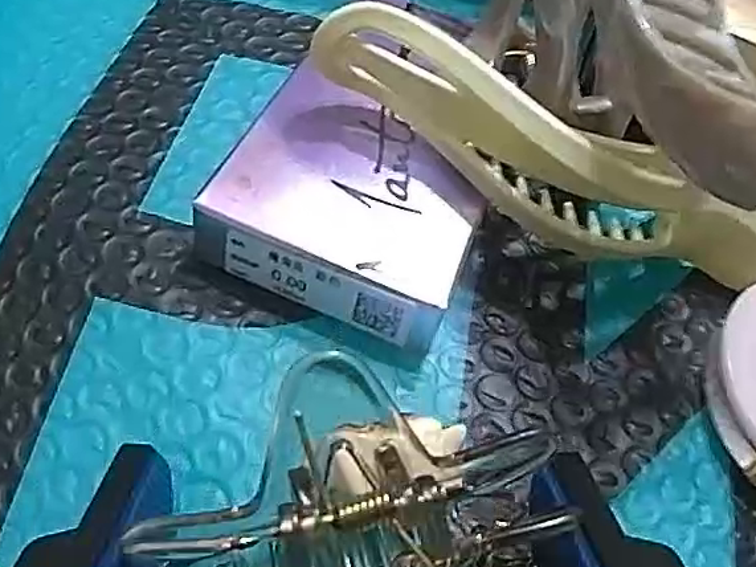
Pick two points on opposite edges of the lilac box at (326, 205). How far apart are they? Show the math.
Actual size ≈ 5.0 cm
Endpoints: (234, 149), (455, 283)
Apparent size = √((455 − 234)² + (283 − 149)²) = 258 px
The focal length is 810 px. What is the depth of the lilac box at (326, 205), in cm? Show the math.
Depth = focal length × actual size / apparent size = 810 × 5.0 / 258 = 15.7 cm
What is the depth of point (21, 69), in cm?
19.1
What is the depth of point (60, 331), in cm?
14.5
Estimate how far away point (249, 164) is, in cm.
15.5
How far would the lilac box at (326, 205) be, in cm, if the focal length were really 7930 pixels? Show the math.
Depth = focal length × actual size / apparent size = 7930 × 5.0 / 258 = 153.7 cm
